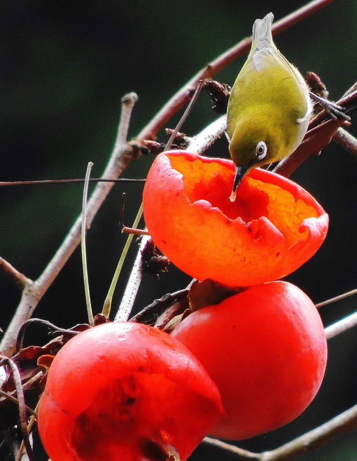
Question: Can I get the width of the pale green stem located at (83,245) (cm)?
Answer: 0.2 cm

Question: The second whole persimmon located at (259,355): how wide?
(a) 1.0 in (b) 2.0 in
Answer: (b) 2.0 in

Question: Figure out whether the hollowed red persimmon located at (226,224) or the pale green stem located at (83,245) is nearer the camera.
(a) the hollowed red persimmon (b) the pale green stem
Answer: (a) the hollowed red persimmon

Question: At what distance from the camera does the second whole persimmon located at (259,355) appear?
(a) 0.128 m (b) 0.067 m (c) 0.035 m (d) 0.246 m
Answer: (d) 0.246 m

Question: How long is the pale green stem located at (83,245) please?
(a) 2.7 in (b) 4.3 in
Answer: (a) 2.7 in

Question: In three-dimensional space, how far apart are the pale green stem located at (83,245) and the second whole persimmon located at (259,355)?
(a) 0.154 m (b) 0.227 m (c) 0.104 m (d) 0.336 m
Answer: (c) 0.104 m

